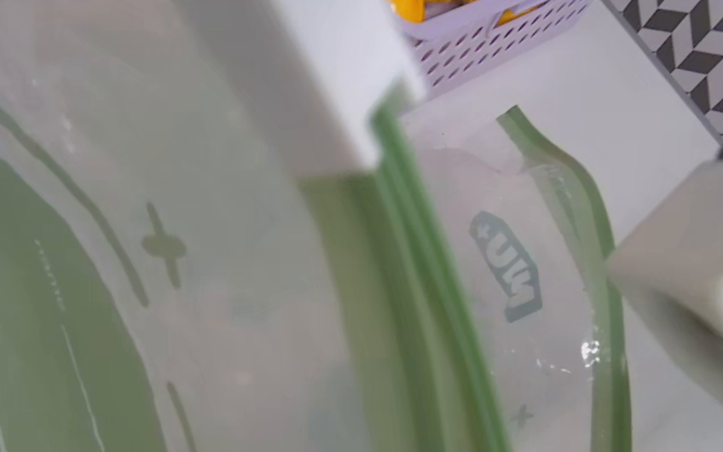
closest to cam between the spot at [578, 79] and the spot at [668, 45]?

spot at [578, 79]

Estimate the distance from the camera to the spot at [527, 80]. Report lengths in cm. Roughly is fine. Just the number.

46

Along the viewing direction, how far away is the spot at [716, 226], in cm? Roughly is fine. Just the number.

8

